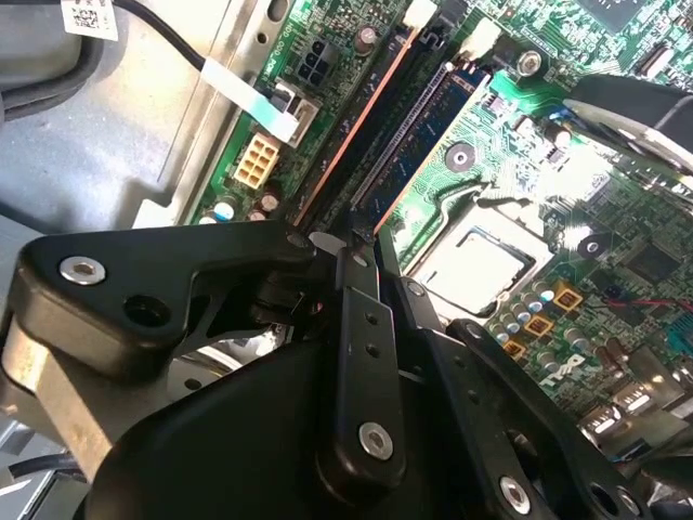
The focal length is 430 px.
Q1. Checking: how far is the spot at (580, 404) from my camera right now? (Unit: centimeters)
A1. 24

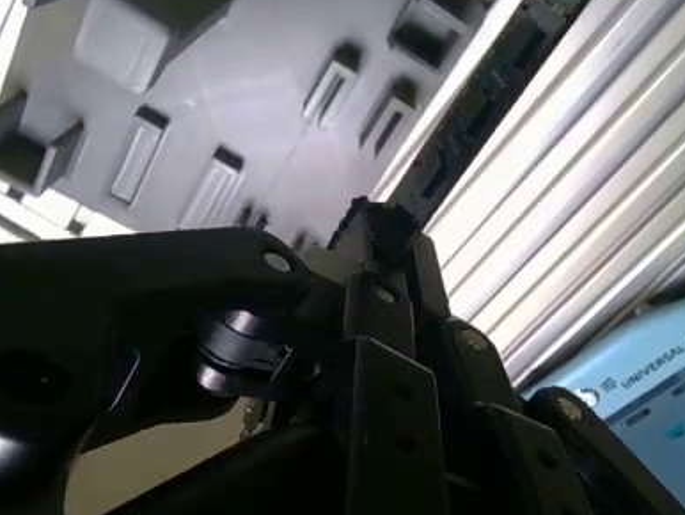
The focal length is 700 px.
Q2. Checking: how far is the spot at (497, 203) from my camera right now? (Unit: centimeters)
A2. 42

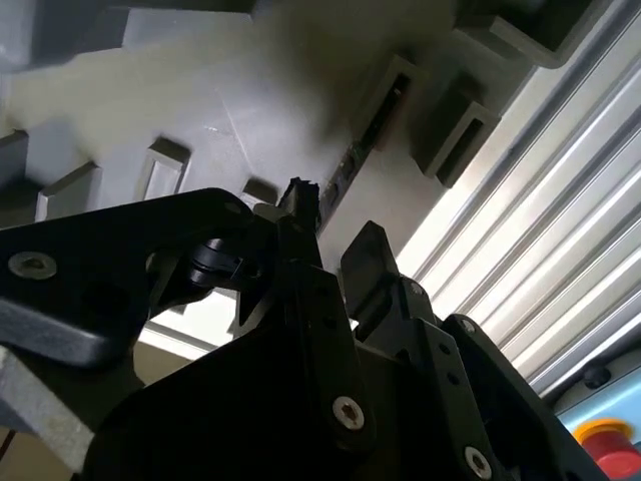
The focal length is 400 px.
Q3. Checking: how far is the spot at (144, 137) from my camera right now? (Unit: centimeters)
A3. 19

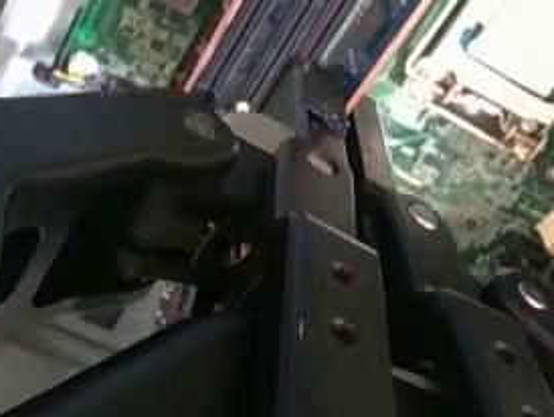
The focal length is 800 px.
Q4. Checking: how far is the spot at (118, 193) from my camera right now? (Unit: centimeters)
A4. 10

